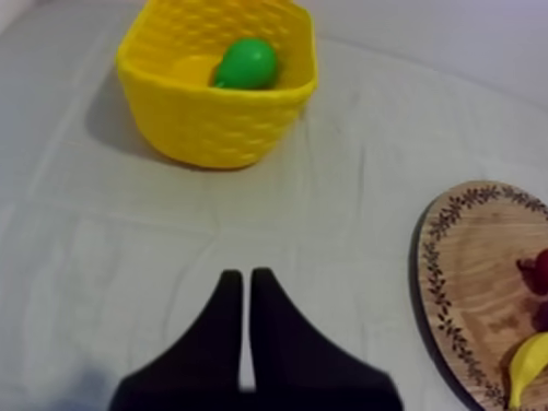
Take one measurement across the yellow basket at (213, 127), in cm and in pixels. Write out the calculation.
Physical size: about 18.0 cm
Opposite edges: (123, 84), (316, 84)
Apparent size = 316 - 123 = 193 px
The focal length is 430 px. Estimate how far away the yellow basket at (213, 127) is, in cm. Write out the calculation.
Distance from the camera = focal length * physical size / apparent size = 430 * 18.0 / 193 = 40.1 cm
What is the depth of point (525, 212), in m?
0.461
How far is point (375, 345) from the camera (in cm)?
35.3
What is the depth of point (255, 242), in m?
0.411
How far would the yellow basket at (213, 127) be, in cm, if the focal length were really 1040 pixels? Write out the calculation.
Distance from the camera = focal length * physical size / apparent size = 1040 * 18.0 / 193 = 97.0 cm
